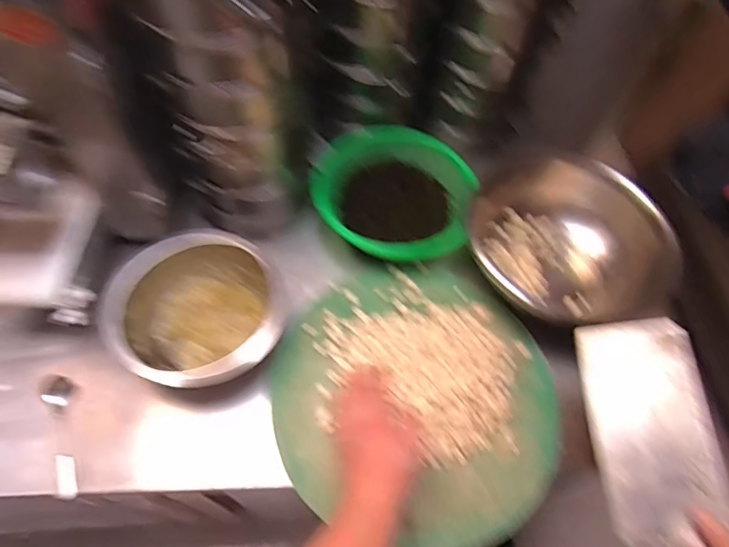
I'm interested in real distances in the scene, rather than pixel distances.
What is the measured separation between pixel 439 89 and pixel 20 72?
64.2 cm

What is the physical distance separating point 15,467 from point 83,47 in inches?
20.90

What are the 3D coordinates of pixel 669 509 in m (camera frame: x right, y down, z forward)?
(0.313, 0.242, 0.488)

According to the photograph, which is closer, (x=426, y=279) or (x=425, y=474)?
(x=425, y=474)

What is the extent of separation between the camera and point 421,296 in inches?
29.79

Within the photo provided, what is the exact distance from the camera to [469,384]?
2.153 ft

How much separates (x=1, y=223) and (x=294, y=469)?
0.531m

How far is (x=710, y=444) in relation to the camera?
497 mm

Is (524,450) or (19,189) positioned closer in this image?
(19,189)

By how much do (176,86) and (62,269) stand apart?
28.4 centimetres

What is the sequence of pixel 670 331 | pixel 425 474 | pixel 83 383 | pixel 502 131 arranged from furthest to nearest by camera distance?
pixel 502 131 > pixel 83 383 > pixel 425 474 > pixel 670 331

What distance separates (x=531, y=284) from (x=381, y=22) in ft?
1.601

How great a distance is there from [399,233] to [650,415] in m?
0.449

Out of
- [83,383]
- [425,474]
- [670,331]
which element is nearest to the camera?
[670,331]

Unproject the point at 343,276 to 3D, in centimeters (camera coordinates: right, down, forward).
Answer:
(-3.6, 0.5, 79.1)

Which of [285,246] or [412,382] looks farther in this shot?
[285,246]

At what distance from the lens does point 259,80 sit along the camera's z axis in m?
0.614

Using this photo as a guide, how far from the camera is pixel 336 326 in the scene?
28.20 inches

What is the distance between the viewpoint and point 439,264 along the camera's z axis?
31.48 inches

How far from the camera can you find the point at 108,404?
705 mm

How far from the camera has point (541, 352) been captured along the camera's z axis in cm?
72.8

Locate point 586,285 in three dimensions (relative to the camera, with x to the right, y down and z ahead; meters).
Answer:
(0.399, 0.021, 0.855)

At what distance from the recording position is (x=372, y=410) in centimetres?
52.8
